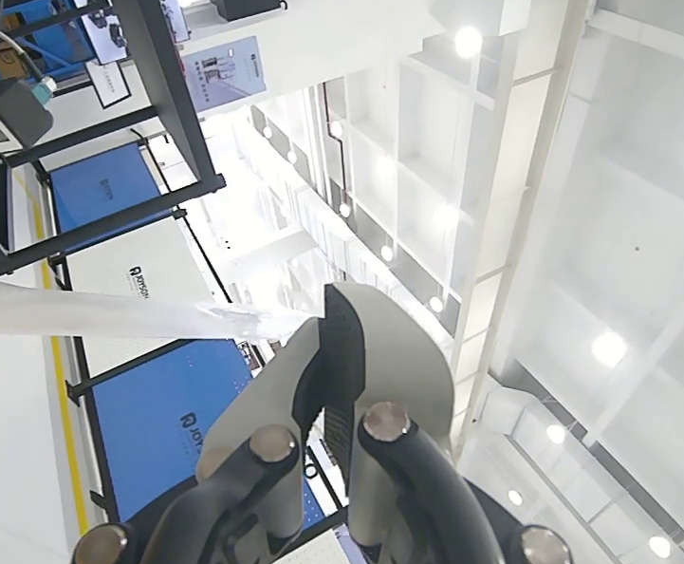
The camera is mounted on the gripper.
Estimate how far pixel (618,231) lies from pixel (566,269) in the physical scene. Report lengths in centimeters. 61.8
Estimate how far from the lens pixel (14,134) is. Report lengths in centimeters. 26.6
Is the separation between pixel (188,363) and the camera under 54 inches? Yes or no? no
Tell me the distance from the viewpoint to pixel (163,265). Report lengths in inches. 122.0
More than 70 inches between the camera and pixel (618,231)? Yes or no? yes
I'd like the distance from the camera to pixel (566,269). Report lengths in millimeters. 3850
